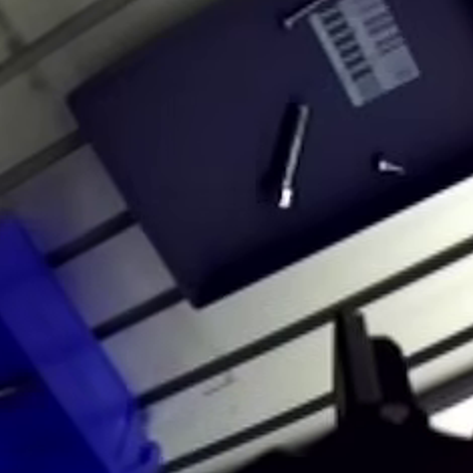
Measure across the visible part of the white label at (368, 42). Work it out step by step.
Physical size ≈ 3.6 cm
Edges: (330, 62), (397, 28)
Size in pixels = √((397 - 330)² + (62 - 28)²) = 75 px
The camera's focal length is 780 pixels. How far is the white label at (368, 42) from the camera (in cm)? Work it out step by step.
Distance from the camera = focal length × physical size / size in pixels = 780 × 3.6 / 75 = 37.4 cm
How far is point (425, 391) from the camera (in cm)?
44.2
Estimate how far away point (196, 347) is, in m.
0.429
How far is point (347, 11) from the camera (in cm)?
35.3
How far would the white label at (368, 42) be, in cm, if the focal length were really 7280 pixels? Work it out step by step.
Distance from the camera = focal length × physical size / size in pixels = 7280 × 3.6 / 75 = 349.4 cm
